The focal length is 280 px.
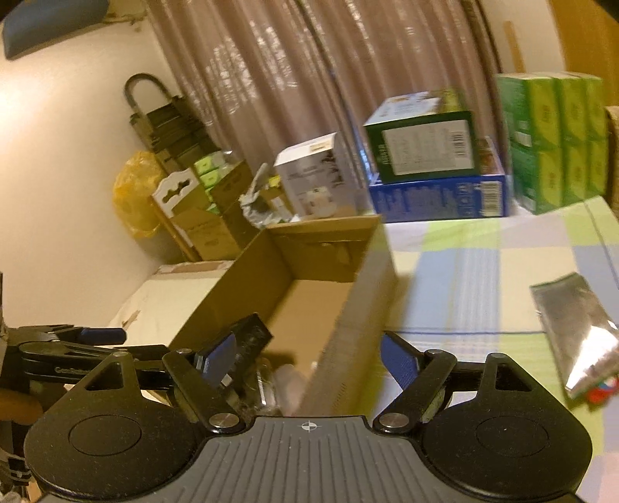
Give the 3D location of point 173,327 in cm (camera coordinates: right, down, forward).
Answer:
(-56.7, 25.0, 110.6)

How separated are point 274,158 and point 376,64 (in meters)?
0.879

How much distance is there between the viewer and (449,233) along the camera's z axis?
49.4 centimetres

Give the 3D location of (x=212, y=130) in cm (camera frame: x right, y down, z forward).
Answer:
(-68.3, -97.3, 181.0)

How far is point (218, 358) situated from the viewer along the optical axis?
10.6cm

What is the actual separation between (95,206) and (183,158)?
0.667 metres

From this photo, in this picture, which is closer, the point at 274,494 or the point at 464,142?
the point at 274,494

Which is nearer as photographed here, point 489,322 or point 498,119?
point 489,322

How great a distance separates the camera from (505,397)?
5.7 centimetres

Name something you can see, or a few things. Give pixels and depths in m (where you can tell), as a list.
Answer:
- silver pouch (573, 329)
- cardboard box (364, 279): 0.325 m

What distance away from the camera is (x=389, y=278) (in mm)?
418

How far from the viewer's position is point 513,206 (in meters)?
0.476

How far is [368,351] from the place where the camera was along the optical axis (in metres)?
0.344

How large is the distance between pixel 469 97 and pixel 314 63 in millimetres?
800

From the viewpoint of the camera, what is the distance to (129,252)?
148.0cm

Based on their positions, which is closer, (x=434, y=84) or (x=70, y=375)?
(x=70, y=375)

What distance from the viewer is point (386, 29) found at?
101.3 centimetres

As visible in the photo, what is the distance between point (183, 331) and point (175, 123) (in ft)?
5.981
